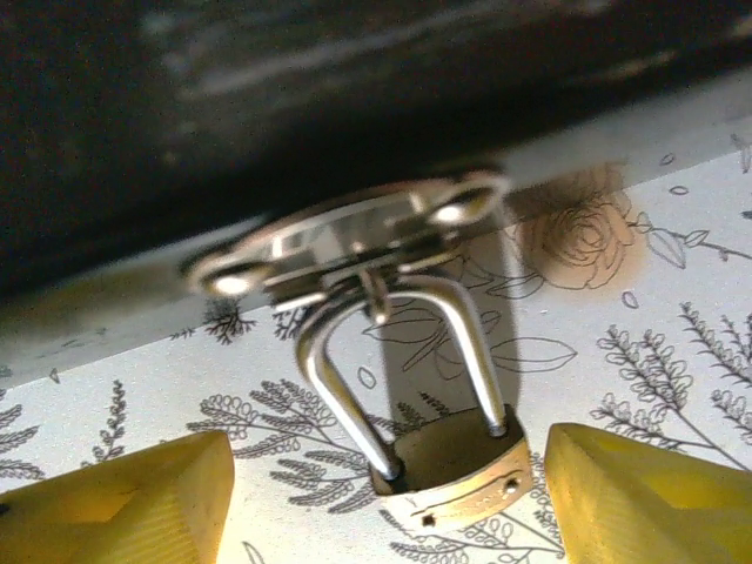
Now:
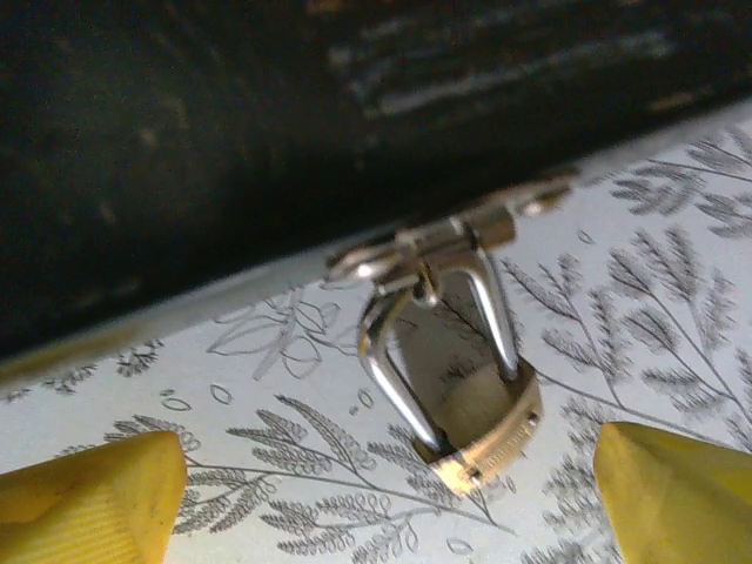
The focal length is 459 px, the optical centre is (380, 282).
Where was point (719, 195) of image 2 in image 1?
out of view
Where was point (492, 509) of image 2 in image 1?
out of view
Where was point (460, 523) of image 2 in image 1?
out of view
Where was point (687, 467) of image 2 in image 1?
on the gripper
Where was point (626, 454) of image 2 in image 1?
on the gripper
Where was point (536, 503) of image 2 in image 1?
out of view
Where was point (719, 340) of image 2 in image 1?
out of view
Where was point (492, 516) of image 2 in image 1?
out of view
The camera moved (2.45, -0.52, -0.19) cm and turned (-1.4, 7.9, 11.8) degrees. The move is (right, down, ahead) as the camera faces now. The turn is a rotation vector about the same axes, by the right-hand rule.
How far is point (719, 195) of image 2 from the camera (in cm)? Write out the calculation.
Match in image 1: out of view, so can't triangulate
Depth ≈ 13.1 cm
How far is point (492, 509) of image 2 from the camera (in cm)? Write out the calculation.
Match in image 1: out of view, so can't triangulate
Depth ≈ 11.7 cm
